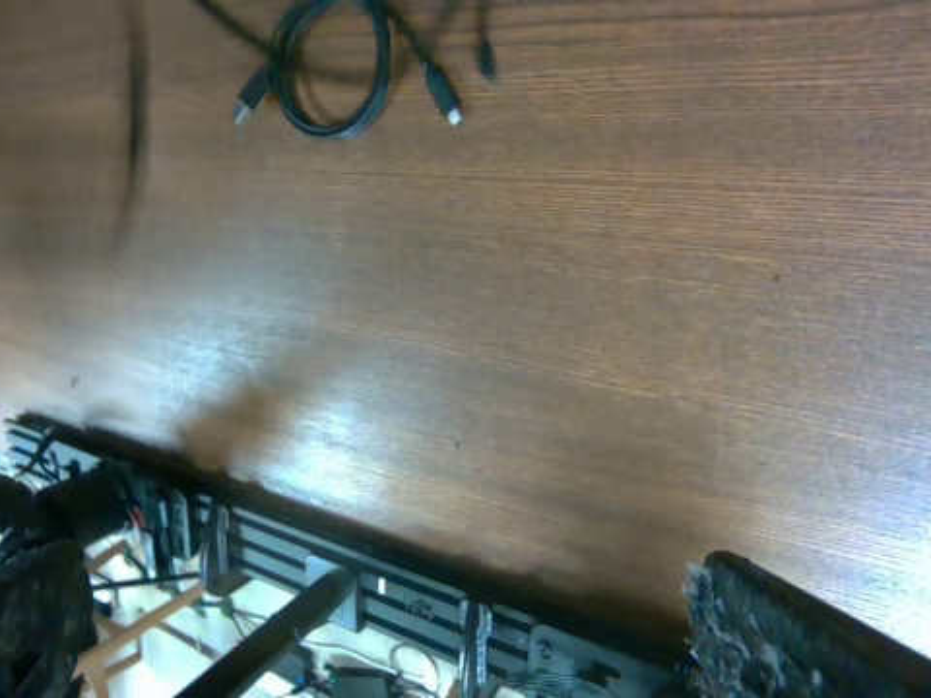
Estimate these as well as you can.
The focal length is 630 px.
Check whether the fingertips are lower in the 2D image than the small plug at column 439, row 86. yes
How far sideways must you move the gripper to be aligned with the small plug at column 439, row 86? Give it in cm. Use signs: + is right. 2.1
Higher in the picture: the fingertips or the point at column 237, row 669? the fingertips
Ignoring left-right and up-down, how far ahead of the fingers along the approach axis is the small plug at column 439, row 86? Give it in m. 0.307
